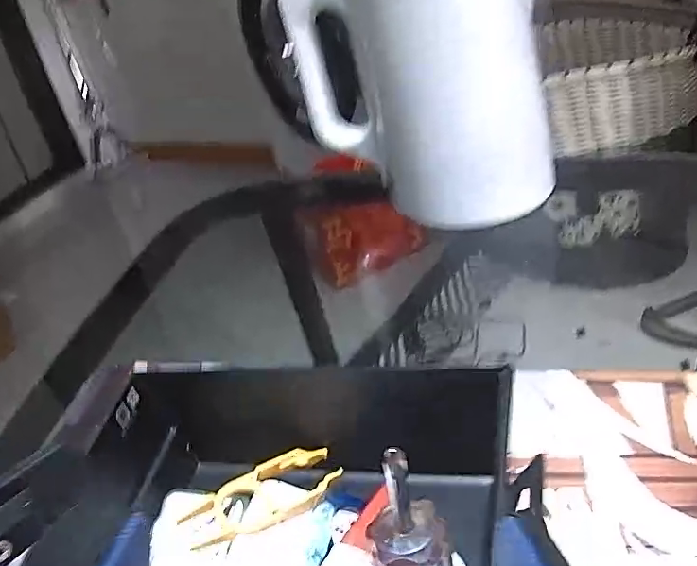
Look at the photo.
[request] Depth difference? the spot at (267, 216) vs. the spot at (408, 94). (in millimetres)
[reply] About 141 mm.
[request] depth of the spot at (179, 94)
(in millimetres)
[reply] About 2004 mm.
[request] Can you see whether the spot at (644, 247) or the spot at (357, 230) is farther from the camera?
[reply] The spot at (357, 230).
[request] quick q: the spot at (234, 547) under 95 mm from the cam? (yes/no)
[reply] No.
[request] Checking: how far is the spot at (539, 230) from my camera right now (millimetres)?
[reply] About 424 mm.
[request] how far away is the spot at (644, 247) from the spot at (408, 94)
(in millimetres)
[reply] About 203 mm.
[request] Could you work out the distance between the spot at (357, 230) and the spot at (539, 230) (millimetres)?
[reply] About 150 mm.
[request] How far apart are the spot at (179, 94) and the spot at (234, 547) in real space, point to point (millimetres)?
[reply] About 2038 mm.
